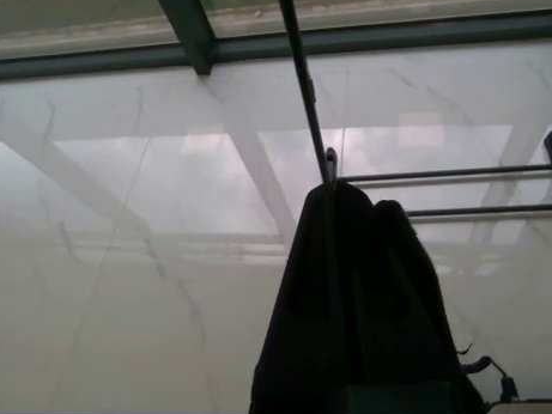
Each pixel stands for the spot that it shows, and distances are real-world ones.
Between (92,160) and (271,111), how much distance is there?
2.429 ft

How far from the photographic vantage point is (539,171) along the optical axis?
46.34 inches

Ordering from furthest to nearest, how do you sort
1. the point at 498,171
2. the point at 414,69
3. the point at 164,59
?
the point at 164,59 → the point at 414,69 → the point at 498,171

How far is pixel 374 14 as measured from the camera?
60.94 inches

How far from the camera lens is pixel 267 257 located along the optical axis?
4.062ft

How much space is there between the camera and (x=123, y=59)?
71.43 inches

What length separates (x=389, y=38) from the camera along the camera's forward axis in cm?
152.6

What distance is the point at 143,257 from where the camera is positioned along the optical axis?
4.392 ft

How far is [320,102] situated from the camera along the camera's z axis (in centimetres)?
147.4

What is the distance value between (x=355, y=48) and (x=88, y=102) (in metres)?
1.19

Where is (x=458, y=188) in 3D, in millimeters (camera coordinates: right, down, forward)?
(576, -58, 1211)

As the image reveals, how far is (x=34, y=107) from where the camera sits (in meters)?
1.86

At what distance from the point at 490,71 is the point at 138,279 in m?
1.44

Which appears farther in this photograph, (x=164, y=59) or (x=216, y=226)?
(x=164, y=59)

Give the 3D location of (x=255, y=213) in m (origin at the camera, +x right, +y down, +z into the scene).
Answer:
(-0.068, 0.024, 1.322)

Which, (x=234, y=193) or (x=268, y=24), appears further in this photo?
(x=268, y=24)

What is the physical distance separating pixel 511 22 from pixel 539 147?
56.0cm

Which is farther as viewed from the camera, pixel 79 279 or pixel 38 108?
pixel 38 108

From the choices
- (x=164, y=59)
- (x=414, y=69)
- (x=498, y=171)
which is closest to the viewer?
(x=498, y=171)

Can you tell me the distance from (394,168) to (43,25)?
1.71 meters

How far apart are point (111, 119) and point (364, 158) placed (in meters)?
1.08

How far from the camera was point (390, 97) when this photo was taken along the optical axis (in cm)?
143.3

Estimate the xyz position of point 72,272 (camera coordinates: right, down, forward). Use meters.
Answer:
(-0.693, 0.224, 1.374)
